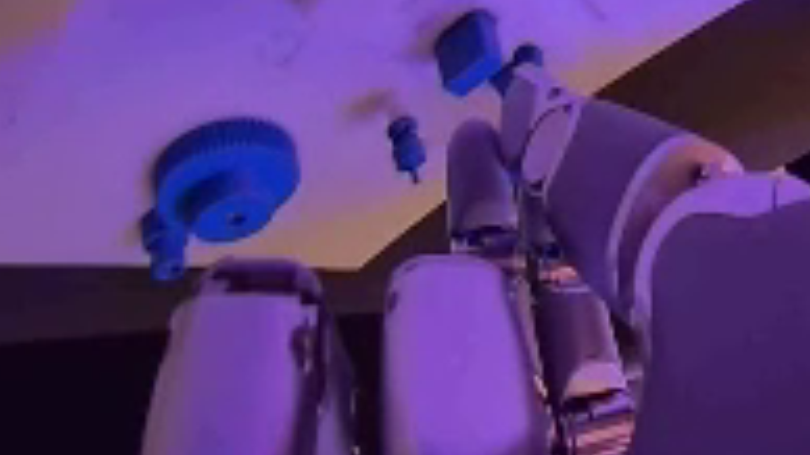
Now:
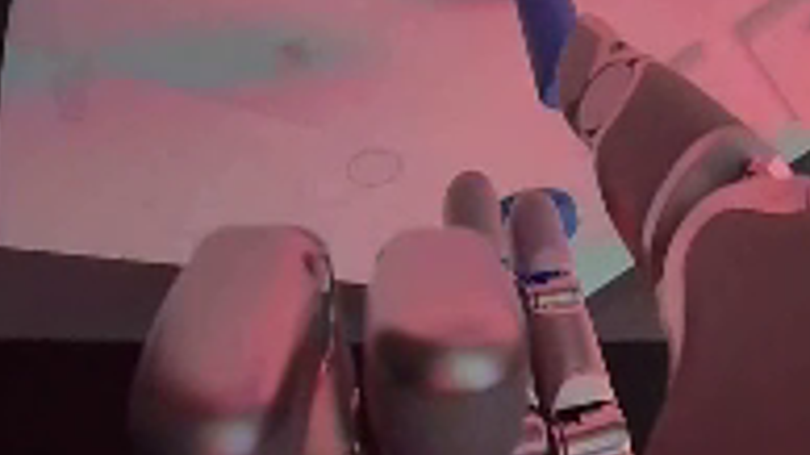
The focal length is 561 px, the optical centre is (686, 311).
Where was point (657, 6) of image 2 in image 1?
out of view
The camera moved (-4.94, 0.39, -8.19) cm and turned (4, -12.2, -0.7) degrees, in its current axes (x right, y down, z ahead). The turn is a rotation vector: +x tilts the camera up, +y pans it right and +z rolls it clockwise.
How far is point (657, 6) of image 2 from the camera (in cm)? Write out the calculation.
Same point in image 1: out of view, so can't triangulate
Depth by eye ≈ 20.0 cm
